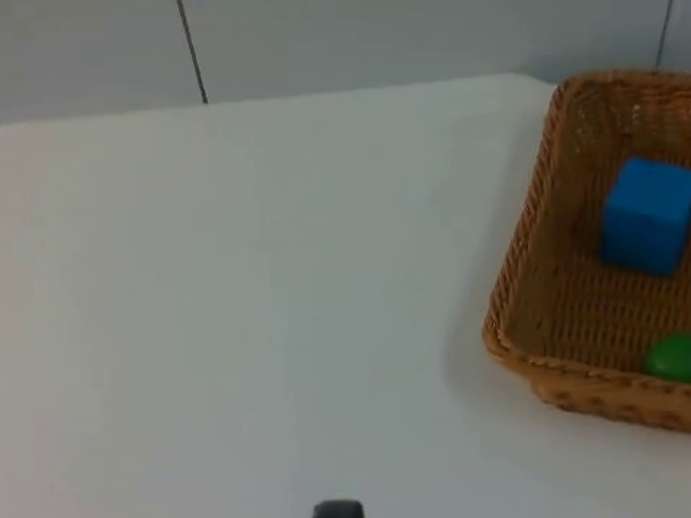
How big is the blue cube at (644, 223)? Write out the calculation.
Physical size ≈ 7.2 cm
Endpoints: (632, 269), (662, 163)
Size in pixels = √((662 - 632)² + (269 - 163)²) = 110 px
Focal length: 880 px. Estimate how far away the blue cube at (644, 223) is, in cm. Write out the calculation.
Depth = focal length × physical size / size in pixels = 880 × 7.2 / 110 = 57.6 cm
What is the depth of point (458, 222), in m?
0.664
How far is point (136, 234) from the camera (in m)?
0.676
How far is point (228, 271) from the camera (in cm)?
64.6
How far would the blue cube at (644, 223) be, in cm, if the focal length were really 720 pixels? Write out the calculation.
Depth = focal length × physical size / size in pixels = 720 × 7.2 / 110 = 47.1 cm
